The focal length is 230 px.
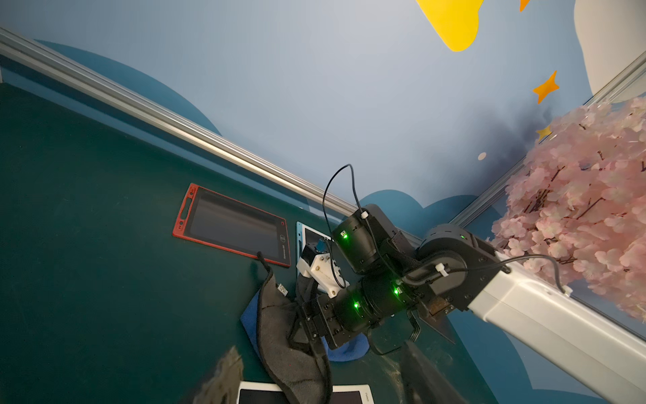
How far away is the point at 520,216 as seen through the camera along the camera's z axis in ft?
1.746

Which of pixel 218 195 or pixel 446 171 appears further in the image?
pixel 446 171

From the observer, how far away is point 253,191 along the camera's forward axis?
55.2cm

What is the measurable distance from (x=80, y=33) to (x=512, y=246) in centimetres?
89.7

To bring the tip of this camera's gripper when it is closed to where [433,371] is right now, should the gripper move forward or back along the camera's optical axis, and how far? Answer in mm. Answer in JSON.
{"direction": "back", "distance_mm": 20}

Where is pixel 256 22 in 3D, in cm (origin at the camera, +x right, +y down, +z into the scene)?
(-10.7, -31.5, 38.7)

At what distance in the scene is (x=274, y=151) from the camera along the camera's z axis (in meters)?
0.544

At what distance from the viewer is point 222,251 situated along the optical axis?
0.389 metres

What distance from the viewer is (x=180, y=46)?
1.279ft

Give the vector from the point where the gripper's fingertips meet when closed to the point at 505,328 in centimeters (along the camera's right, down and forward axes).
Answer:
(17.1, 4.2, 11.1)

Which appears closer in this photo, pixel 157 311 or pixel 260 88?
pixel 157 311

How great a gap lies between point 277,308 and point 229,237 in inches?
5.90

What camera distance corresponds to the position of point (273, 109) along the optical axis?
1.586ft

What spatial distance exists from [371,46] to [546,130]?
578 mm

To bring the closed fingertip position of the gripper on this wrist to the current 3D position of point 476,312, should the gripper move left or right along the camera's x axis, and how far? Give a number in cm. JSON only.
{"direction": "right", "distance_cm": 15.0}

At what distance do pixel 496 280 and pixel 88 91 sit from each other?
605 millimetres

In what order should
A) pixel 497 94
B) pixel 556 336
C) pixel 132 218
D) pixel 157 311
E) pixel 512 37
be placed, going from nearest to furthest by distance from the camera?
pixel 556 336
pixel 157 311
pixel 132 218
pixel 512 37
pixel 497 94

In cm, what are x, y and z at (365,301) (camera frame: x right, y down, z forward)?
(5.3, 8.8, 25.9)

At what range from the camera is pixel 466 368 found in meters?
0.600

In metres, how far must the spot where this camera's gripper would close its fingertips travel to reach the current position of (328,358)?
0.314

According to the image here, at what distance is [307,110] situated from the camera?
49.5cm

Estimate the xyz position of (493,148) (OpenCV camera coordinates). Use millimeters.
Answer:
(497, -190, 644)

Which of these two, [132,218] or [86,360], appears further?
[132,218]

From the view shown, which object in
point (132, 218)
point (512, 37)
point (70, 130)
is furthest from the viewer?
point (512, 37)

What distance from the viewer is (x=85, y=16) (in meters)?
0.346

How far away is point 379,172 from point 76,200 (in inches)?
23.75

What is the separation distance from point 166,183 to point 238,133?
17.7 centimetres
